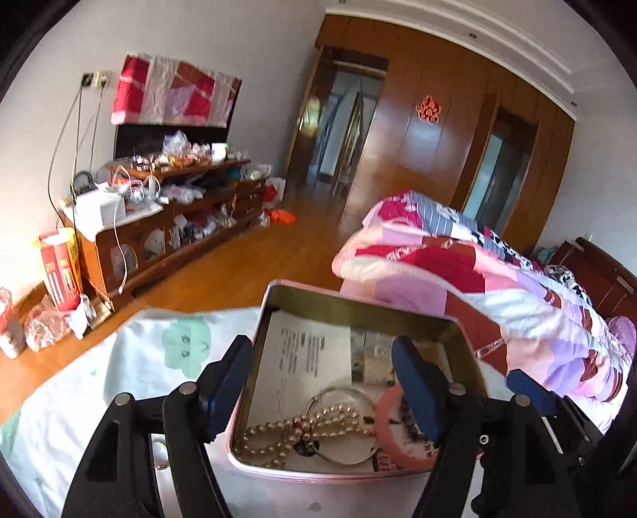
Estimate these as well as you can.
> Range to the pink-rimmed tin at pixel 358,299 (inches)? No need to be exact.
9
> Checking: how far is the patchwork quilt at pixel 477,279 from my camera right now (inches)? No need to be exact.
23
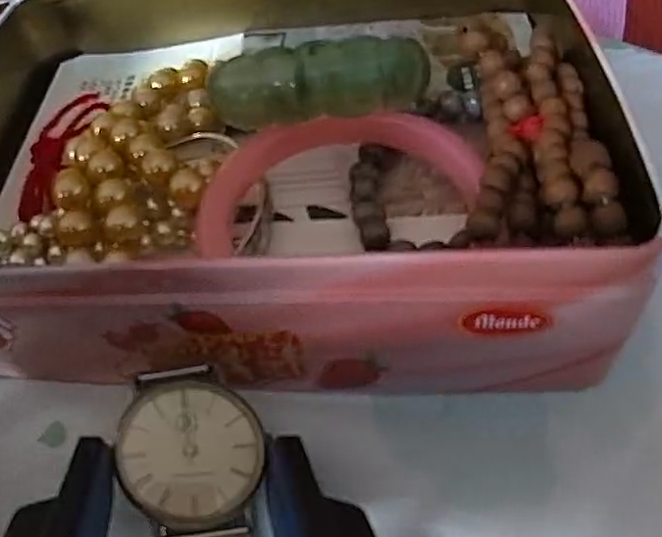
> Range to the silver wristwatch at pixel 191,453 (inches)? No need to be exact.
5
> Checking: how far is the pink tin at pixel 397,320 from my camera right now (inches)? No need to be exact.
4
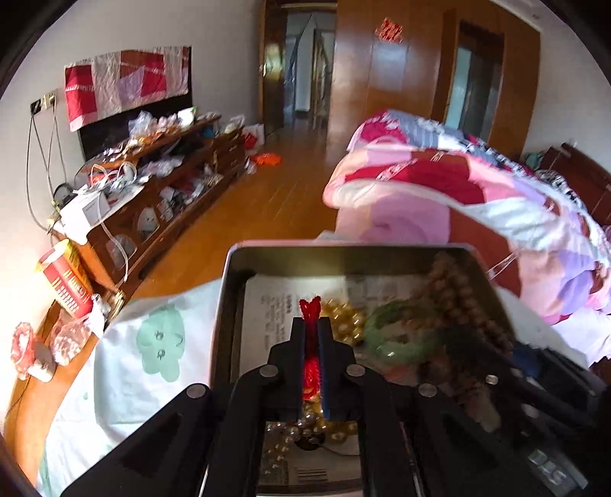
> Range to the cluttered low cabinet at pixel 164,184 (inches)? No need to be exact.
37
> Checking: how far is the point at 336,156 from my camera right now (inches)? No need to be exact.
90
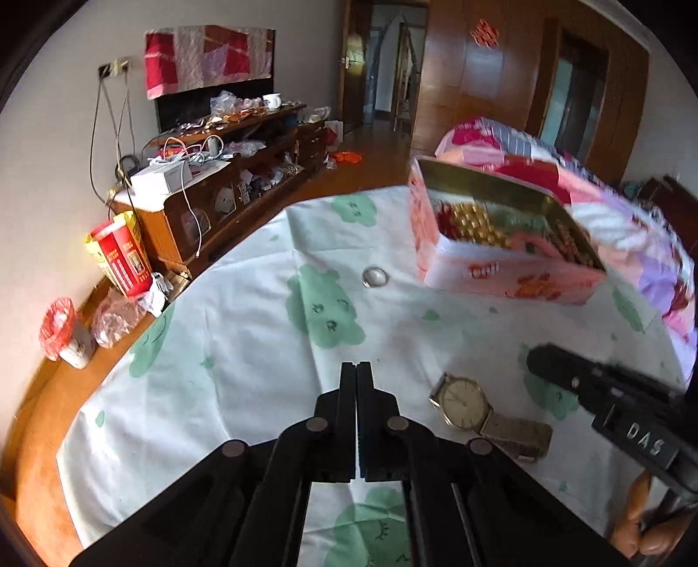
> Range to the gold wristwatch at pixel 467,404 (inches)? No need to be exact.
5
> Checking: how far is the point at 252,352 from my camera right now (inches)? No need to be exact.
6
